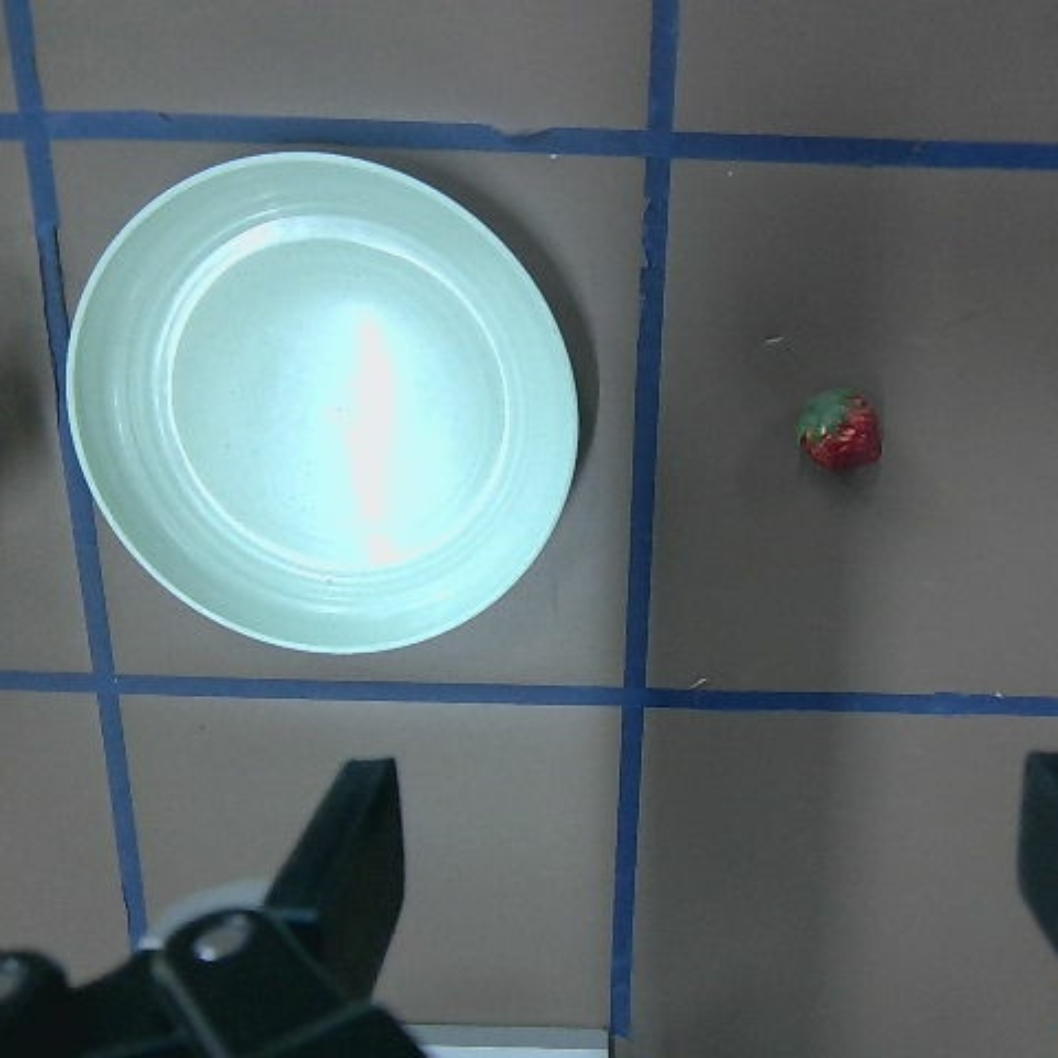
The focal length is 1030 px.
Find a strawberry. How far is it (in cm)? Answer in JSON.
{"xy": [843, 430], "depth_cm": 40.8}
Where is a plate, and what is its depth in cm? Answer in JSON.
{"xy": [322, 397], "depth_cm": 42.1}
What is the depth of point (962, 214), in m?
0.407
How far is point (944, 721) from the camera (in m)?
0.477
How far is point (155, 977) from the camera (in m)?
0.094
